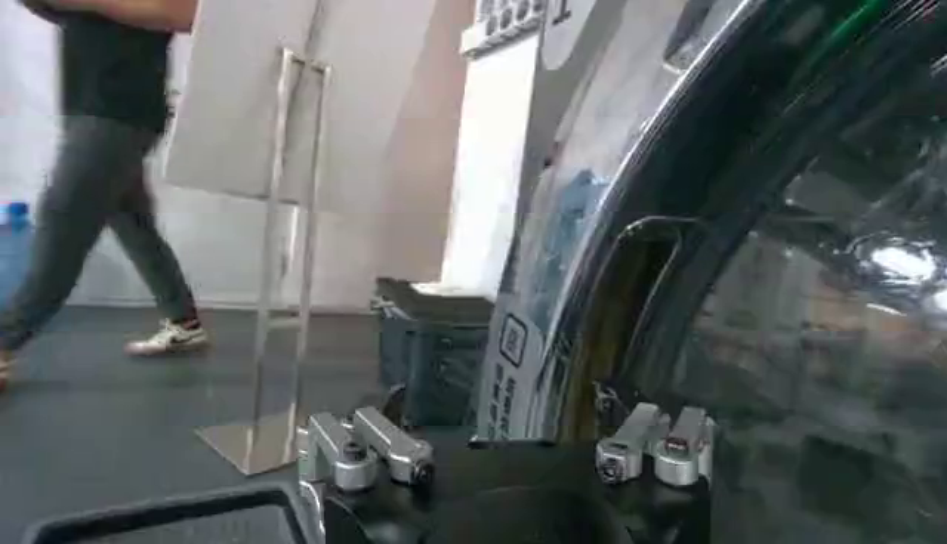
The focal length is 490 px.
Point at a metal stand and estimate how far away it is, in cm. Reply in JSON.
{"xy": [255, 442], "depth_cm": 130.8}
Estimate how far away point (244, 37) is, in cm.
107.4
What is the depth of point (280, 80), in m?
1.15
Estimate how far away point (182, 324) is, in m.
2.18
